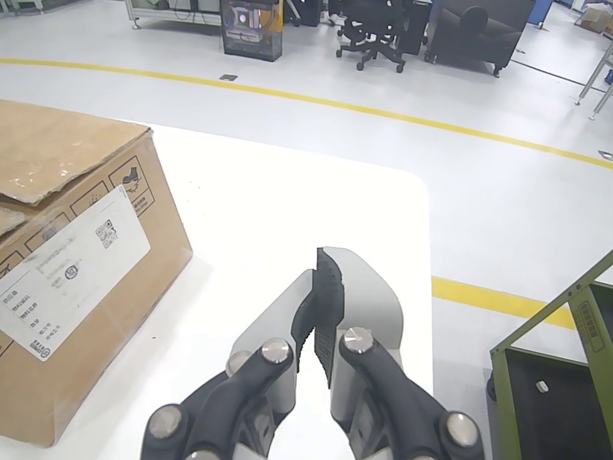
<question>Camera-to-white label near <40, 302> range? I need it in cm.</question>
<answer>Around 20.3 cm</answer>
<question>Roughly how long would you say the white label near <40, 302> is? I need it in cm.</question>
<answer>Around 13.0 cm</answer>
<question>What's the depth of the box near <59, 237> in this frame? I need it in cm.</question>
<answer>Around 20.6 cm</answer>
